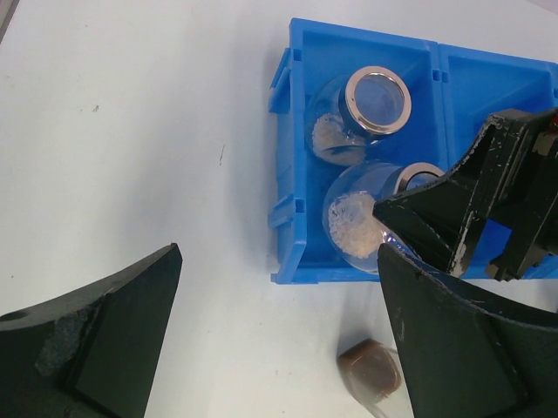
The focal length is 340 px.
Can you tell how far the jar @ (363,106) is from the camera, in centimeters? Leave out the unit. 31.3
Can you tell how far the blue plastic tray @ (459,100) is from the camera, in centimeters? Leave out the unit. 42.7
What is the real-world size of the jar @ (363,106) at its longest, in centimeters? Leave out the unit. 11.2
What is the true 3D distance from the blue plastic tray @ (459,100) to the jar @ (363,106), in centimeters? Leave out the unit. 19.3
